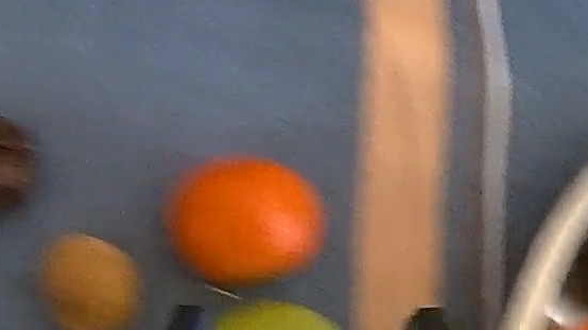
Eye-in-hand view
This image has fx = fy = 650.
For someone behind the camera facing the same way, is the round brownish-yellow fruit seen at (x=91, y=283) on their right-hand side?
no
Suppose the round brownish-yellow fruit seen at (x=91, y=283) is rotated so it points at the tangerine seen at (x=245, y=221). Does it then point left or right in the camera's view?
right
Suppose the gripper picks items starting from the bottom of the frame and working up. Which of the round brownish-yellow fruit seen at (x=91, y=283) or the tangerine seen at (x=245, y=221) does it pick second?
the tangerine
